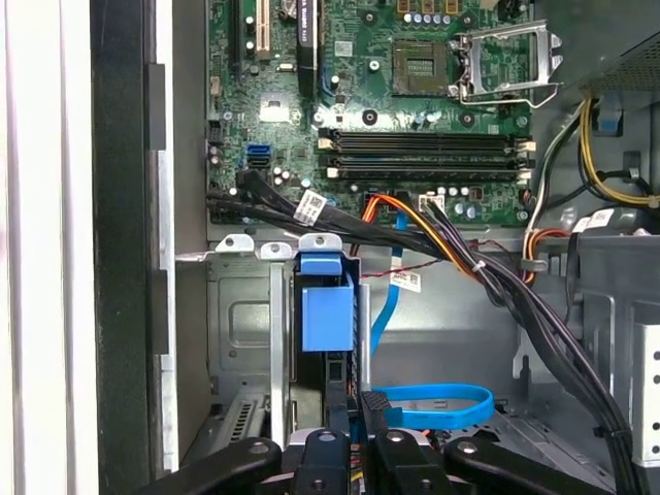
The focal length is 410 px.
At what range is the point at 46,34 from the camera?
312 millimetres

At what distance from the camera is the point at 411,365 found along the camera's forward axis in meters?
0.33

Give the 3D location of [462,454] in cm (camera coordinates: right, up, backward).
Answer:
(3.4, -5.1, -10.3)

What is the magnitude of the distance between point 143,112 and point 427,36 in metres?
0.24

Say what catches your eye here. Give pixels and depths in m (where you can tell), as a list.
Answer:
- blue data cable [446, 420]
- disk [327, 318]: 0.167 m

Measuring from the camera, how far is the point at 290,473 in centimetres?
10.1

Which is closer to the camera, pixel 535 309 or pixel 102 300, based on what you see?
pixel 102 300

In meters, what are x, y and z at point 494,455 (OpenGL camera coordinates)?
(0.042, -0.051, -0.103)

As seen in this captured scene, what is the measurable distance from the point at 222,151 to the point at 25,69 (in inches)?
6.70

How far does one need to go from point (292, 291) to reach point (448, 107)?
0.703 ft

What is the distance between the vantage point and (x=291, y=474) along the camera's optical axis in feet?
0.33

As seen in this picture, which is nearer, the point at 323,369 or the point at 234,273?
the point at 323,369

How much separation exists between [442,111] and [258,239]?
171mm

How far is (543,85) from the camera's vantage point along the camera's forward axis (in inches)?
11.46

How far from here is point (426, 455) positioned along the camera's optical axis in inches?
4.12

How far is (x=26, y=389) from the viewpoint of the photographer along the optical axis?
1.037ft

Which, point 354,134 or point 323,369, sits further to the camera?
point 354,134

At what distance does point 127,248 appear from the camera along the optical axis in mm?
146
